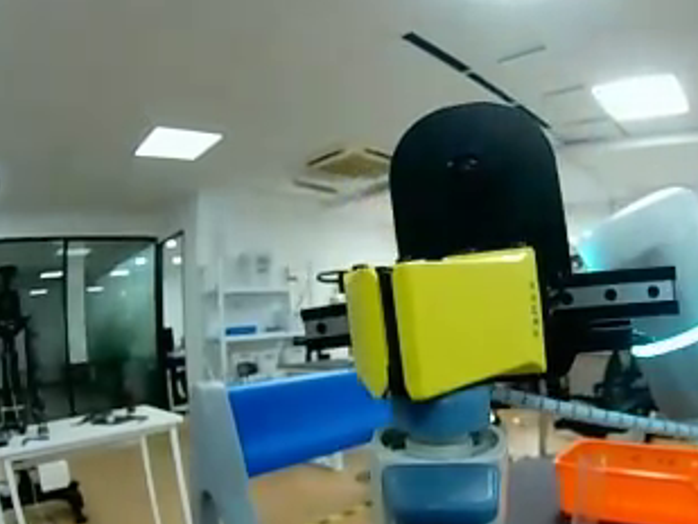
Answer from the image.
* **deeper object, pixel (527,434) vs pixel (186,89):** pixel (527,434)
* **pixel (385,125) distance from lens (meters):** 3.77
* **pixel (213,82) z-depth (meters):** 2.92
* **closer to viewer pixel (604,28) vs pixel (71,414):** pixel (604,28)
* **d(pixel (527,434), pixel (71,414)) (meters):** 4.99
